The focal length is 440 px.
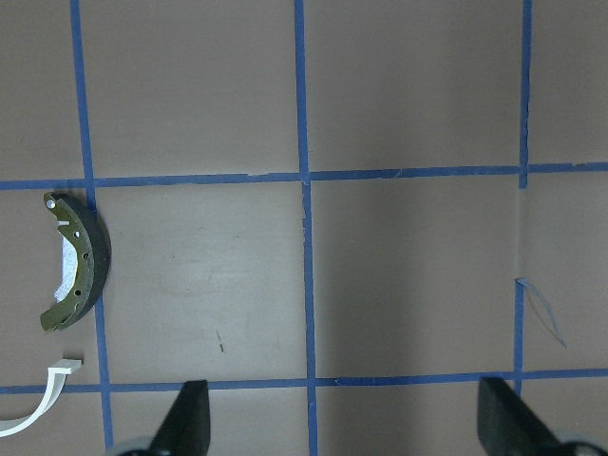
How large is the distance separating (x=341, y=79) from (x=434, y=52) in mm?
104

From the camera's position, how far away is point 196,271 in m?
0.50

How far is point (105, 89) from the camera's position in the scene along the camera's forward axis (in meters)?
0.48

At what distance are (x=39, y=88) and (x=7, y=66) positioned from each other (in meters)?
0.04

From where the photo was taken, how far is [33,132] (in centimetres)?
48.5

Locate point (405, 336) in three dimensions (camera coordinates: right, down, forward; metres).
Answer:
(0.114, 0.124, 0.510)

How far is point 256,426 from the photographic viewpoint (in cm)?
52.2

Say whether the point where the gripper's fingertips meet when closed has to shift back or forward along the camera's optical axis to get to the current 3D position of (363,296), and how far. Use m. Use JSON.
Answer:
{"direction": "forward", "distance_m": 0.345}

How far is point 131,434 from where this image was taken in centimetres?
52.3

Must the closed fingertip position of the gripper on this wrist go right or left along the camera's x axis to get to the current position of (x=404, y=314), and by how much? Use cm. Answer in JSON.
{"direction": "right", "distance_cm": 10.0}

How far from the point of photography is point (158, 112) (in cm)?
48.3

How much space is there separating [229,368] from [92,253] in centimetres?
20.0

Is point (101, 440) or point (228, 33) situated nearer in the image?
point (228, 33)

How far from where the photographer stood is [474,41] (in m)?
0.47

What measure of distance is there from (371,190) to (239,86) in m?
0.18

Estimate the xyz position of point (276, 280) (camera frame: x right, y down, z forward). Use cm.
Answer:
(-3.4, 5.8, 50.3)

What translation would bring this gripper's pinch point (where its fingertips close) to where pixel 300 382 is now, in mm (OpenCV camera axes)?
(-19, 121, 355)

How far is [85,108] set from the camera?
0.48 metres

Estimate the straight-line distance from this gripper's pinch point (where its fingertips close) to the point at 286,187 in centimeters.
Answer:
34.9

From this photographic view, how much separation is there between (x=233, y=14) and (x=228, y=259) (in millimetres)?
266

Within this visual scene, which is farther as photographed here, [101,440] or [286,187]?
[101,440]

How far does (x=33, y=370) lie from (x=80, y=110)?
1.006ft

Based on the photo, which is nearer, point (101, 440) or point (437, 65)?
point (437, 65)

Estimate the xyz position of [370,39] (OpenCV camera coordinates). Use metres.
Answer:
(0.069, -0.205, 0.474)

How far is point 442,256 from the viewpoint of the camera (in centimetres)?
50.0
